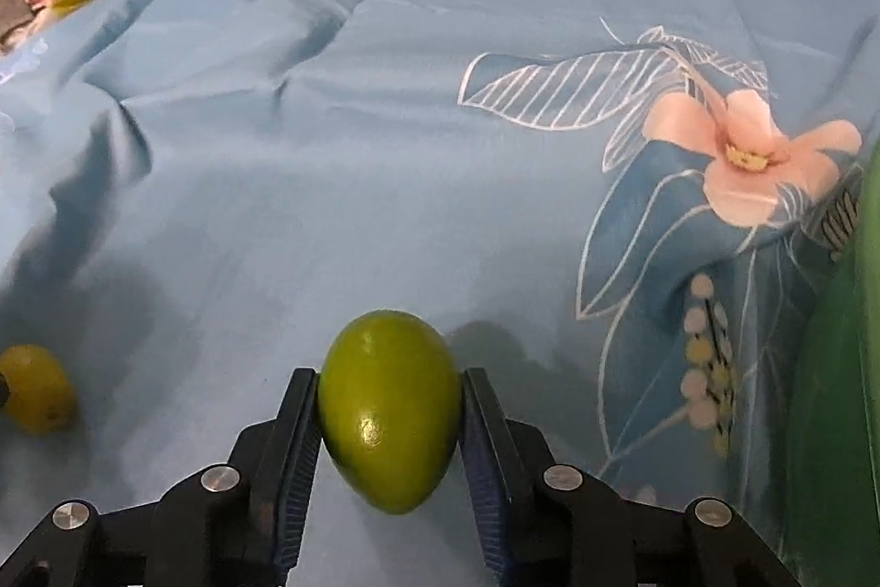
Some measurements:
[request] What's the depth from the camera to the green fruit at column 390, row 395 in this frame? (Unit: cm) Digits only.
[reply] 9.9
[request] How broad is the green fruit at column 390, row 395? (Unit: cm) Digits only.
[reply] 3.0
